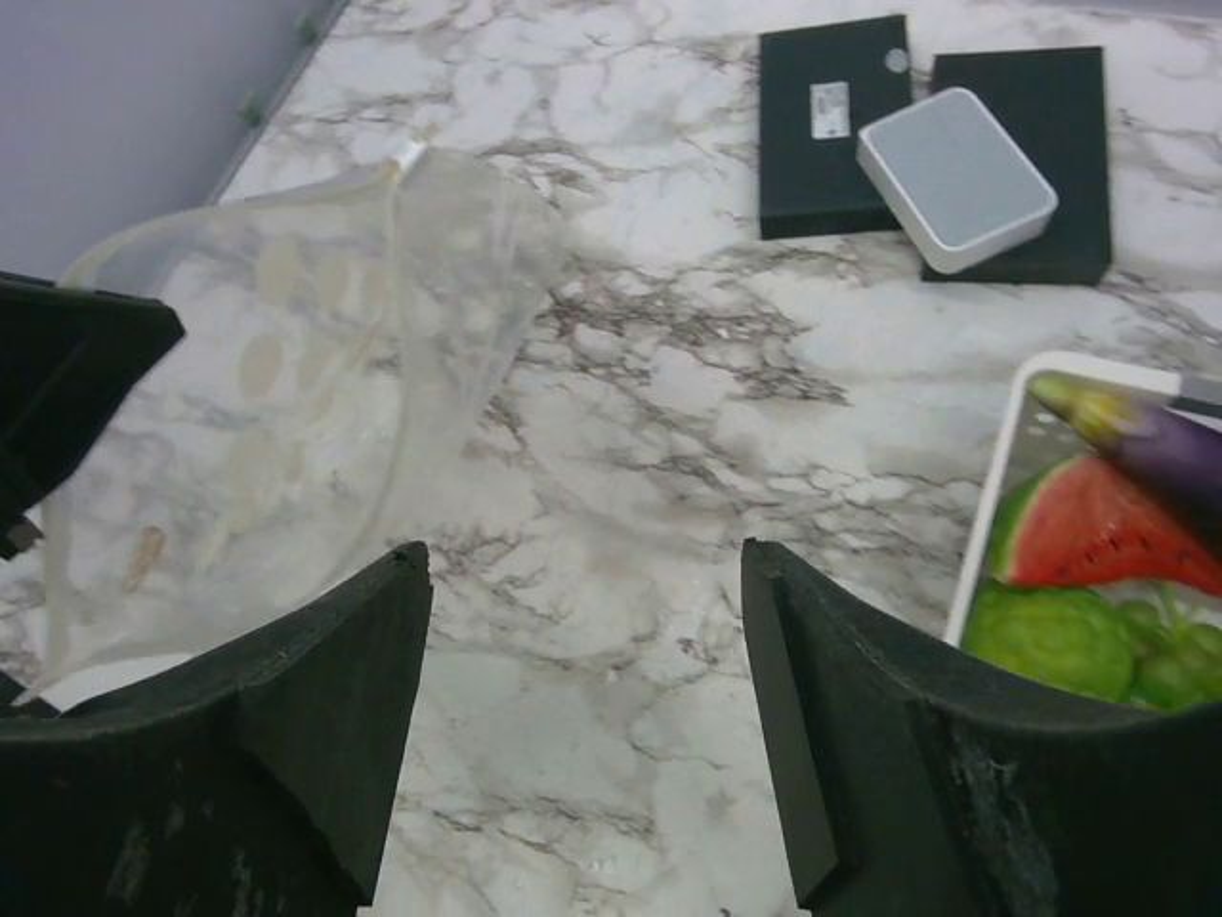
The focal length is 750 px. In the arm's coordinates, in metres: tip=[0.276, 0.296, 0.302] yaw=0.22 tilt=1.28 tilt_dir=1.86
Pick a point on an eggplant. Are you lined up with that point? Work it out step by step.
Eggplant: pixel (1169, 453)
Where the gripper would land if lowered vertically: (732, 702)
Gap right in the image ≈ 0.201 m
Gap up in the image ≈ 0.086 m
Image right, in the arm's axes = (cos(yaw), sin(yaw)) = (cos(0.22), sin(0.22)) = (0.976, 0.218)
Image up, in the arm's axes = (-sin(yaw), cos(yaw)) = (-0.218, 0.976)
Move = gap right · image right + gap up · image up = 0.201 · (0.976, 0.218) + 0.086 · (-0.218, 0.976) = (0.177, 0.128) m
Target = tip + move = (0.276, 0.296) + (0.177, 0.128) = (0.453, 0.424) m
Distance to move = √(0.177² + 0.128²) = 0.218 m
Lined up (within 0.02 m)? 0.218 ≥ 0.02, so no
